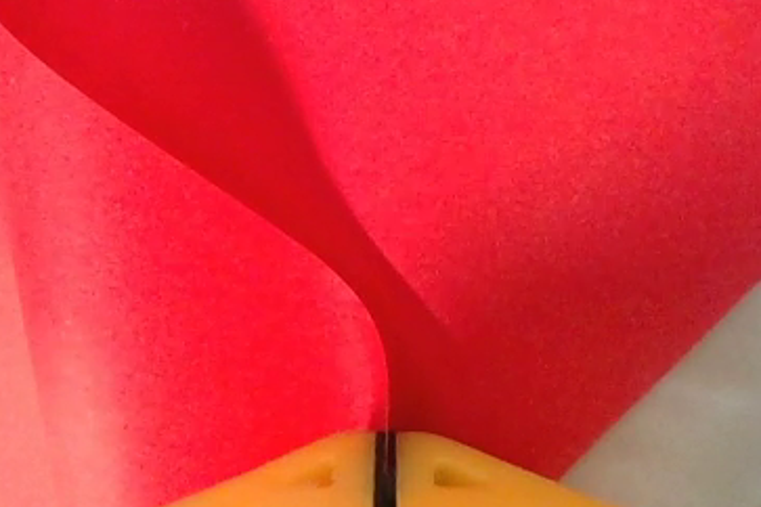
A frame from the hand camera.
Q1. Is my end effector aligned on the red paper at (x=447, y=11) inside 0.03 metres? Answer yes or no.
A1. No

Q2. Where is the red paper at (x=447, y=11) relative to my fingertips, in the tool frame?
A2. 0.006 metres right, 0.050 metres up and 0.014 metres forward

